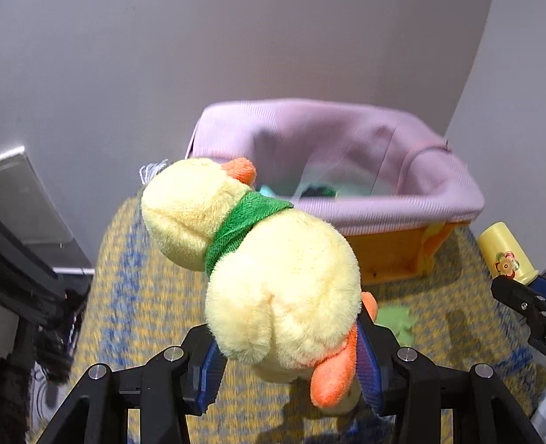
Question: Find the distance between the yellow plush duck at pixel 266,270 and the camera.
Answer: 0.084 meters.

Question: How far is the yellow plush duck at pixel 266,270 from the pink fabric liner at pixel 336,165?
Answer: 0.314 meters.

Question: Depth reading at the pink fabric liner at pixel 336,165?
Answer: 0.368 meters.

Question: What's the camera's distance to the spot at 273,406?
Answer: 0.221 meters.

